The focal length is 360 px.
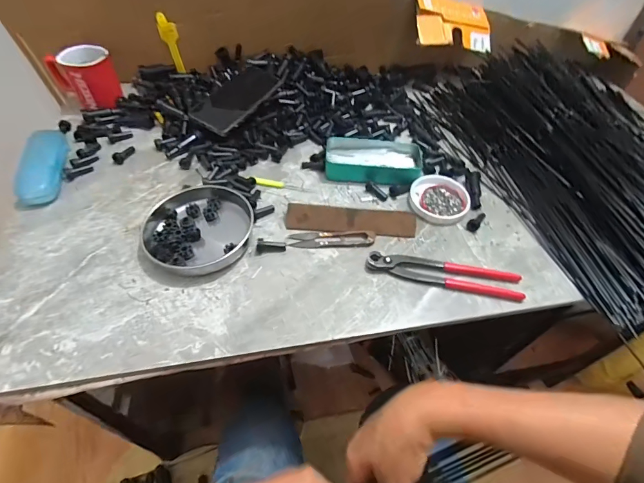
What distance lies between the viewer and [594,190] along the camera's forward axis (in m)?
0.522

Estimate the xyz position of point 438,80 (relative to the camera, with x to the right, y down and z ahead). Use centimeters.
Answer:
(25.6, -35.4, 78.2)

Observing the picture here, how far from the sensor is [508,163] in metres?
0.605

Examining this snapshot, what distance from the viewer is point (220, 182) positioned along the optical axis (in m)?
0.551

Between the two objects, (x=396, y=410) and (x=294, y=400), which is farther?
(x=294, y=400)

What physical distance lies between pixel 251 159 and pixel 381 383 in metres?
0.862

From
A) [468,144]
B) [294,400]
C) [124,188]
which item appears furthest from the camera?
[294,400]

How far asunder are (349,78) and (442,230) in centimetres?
44.0

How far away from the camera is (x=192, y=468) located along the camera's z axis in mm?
938

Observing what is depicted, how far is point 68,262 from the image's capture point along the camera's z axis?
46.8cm

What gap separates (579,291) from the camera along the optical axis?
465mm

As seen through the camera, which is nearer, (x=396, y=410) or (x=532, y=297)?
(x=396, y=410)

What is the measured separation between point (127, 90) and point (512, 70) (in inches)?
30.35

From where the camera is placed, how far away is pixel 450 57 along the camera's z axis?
2.464 feet

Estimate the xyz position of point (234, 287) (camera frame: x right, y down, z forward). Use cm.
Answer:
(-10.7, 5.6, 45.0)

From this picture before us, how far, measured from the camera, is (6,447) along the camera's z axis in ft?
3.319

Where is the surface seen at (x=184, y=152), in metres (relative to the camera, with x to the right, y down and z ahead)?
(-0.227, -0.147, 0.600)

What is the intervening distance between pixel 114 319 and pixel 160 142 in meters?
0.321

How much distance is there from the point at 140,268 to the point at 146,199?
127mm

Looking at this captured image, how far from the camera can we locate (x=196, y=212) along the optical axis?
0.518m

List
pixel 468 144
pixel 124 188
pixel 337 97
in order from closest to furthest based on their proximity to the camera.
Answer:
pixel 124 188
pixel 468 144
pixel 337 97

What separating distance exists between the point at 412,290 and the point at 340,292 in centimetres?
9.4

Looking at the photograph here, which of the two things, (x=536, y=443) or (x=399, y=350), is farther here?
(x=399, y=350)
